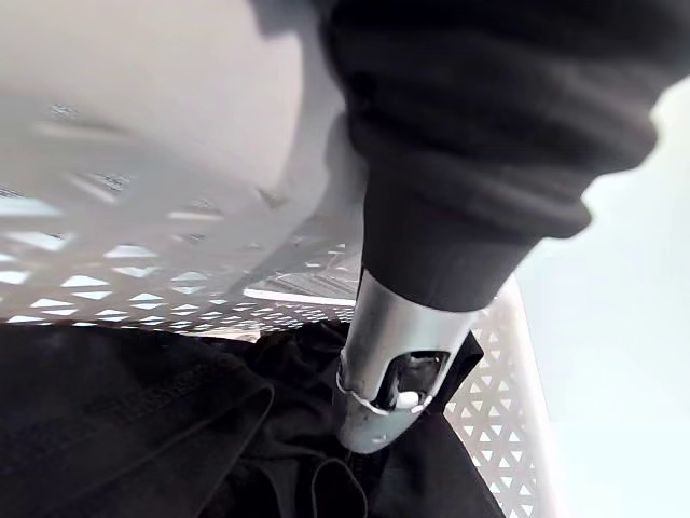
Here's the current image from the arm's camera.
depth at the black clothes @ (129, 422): 10.4 centimeters
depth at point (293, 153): 6.2 centimeters
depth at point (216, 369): 13.8 centimeters
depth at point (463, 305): 7.0 centimeters
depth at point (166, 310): 11.0 centimeters
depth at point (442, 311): 7.0 centimeters
